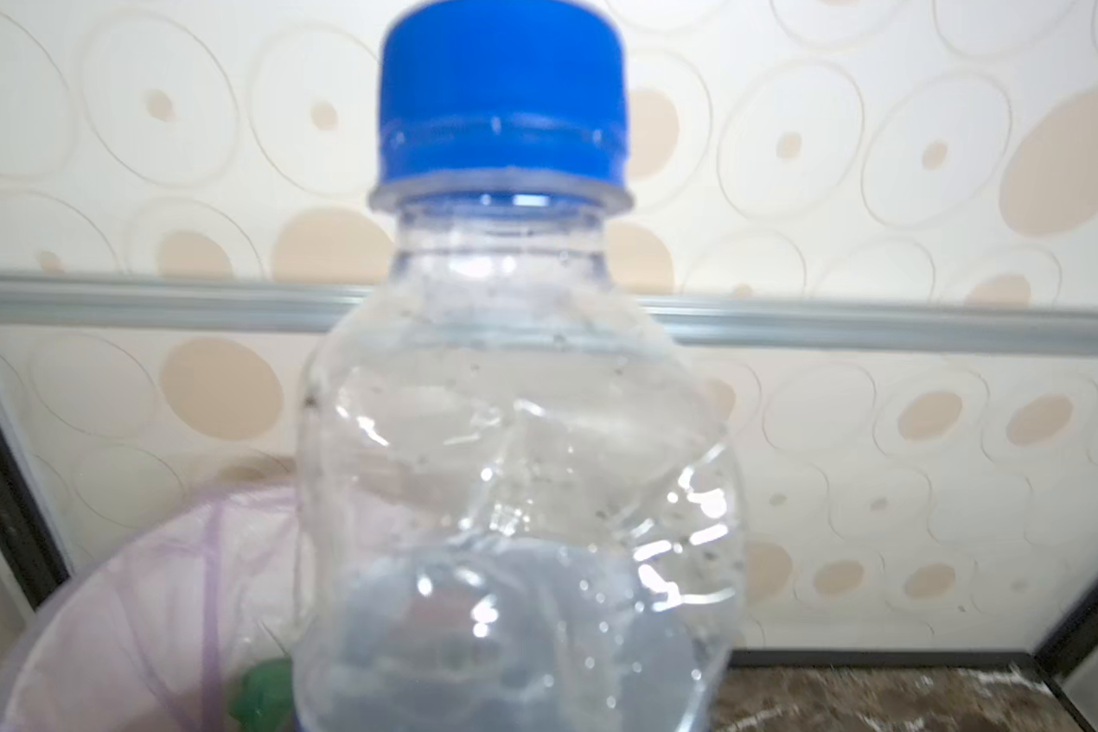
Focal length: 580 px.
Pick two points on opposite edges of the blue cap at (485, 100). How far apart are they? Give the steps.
Physical span ≈ 3.2 cm
Endpoints: (379, 100), (625, 100)
Span in pixels = 625 - 379 = 246 px
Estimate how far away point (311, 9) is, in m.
0.370
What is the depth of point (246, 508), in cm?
44.8
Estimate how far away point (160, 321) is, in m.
0.456
